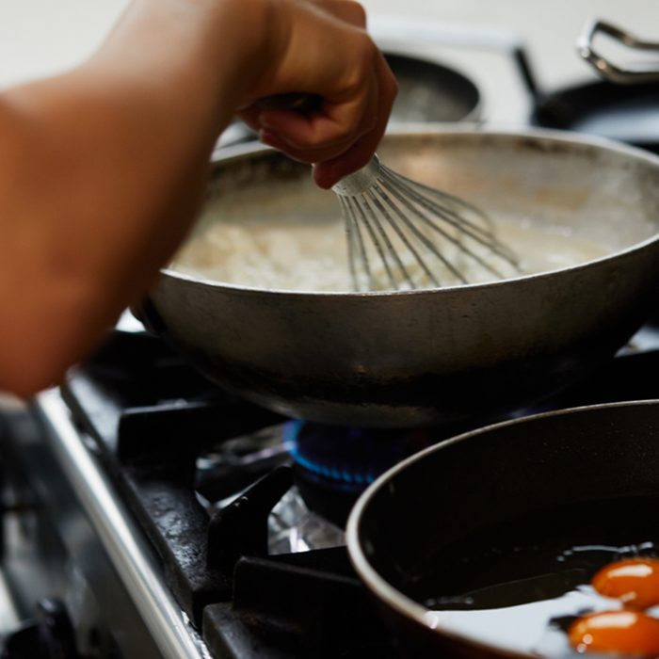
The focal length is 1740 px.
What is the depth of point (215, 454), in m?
0.958
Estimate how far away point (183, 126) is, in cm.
66.4
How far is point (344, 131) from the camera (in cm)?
76.3
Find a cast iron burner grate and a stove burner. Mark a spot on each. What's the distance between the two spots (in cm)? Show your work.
Cast iron burner grate: at (209, 538), depth ≈ 80.1 cm
Stove burner: at (345, 461), depth ≈ 89.7 cm
Gap in the image plane ≈ 7.0 cm
Depth gap = 89.7 − 80.1 = 9.6 cm
Distance = √(gap in the image plane² + depth gap²) = √(7.0² + 9.6²) = 11.9 cm
